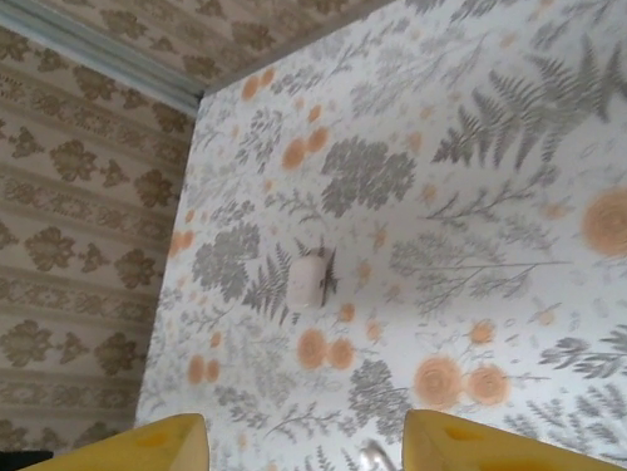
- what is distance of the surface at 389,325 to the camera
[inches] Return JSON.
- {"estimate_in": 17.1}
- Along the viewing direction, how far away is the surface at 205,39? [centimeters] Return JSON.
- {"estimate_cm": 74.0}
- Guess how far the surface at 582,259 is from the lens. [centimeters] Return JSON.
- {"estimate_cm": 33.5}
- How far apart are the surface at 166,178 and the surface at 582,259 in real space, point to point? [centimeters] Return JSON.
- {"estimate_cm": 69.8}
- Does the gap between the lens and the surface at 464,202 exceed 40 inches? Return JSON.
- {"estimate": false}
